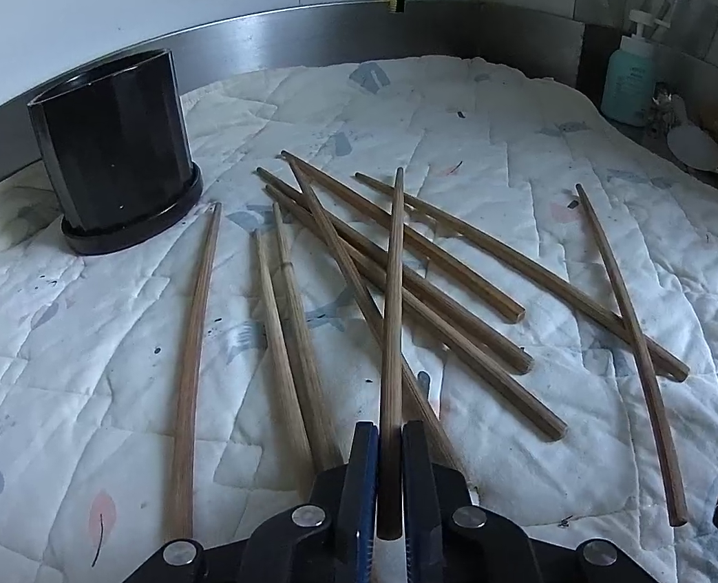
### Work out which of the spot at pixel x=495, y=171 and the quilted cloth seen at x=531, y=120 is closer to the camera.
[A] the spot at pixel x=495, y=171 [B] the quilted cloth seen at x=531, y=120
[A] the spot at pixel x=495, y=171

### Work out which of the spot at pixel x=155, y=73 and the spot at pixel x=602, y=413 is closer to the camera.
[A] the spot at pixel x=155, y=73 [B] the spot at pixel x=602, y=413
[B] the spot at pixel x=602, y=413

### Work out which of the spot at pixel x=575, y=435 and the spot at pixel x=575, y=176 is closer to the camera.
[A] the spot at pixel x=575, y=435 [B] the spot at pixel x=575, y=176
[A] the spot at pixel x=575, y=435

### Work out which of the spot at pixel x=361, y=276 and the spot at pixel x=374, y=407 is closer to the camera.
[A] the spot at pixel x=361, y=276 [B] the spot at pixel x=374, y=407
[B] the spot at pixel x=374, y=407

